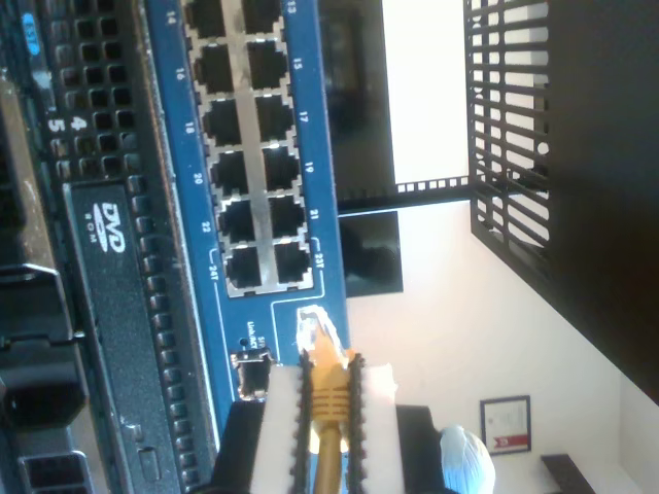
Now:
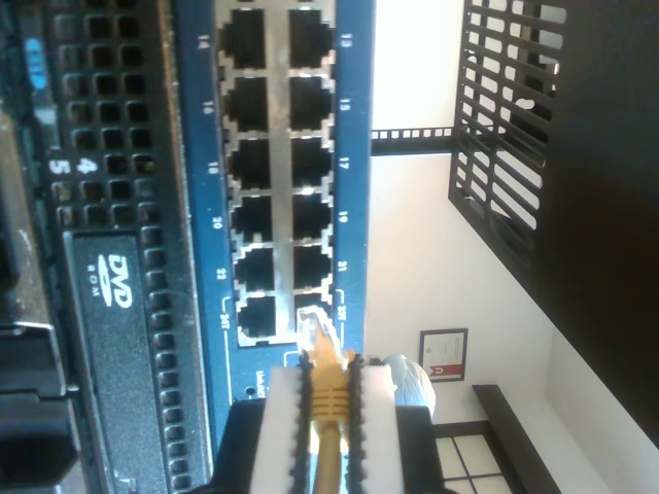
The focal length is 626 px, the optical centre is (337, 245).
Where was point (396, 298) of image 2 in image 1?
[451, 368]
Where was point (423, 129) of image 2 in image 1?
[448, 179]
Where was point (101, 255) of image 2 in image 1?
[95, 204]
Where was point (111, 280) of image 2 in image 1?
[106, 227]
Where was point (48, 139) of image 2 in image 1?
[46, 102]
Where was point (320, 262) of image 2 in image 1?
[294, 212]
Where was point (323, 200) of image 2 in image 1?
[290, 152]
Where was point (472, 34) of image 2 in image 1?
[476, 73]
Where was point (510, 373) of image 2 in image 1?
[580, 440]
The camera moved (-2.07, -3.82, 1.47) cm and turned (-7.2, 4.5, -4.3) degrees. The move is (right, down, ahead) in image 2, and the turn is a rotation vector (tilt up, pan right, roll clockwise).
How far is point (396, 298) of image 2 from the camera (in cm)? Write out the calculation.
In image 1: (451, 368)
Lens distortion: small
Corrected for the turn = (451, 368) rotated by (7.2, -4.5, 4.3) degrees = (393, 293)
Disparity in y = 293 − 298 = -5 px, too small to triangulate
Depth by eye ≈ 434.6 cm
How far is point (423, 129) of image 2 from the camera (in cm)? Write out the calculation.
In image 1: (448, 179)
Lens distortion: small
Corrected for the turn = (448, 179) rotated by (7.2, -4.5, 4.3) degrees = (407, 106)
Disparity in y = 106 − 129 = -23 px
Pixels from centre = 106 − 245 = -139 px
Depth = (focal length × move down − pixels from centre × move ahead) ÷ disparity = (626 × (-3.82) − (-139) × 1.47) ÷ (-23) = (-2391.32 − (-204.33)) ÷ (-23) = -2186.99 ÷ (-23) = 95.1 cm
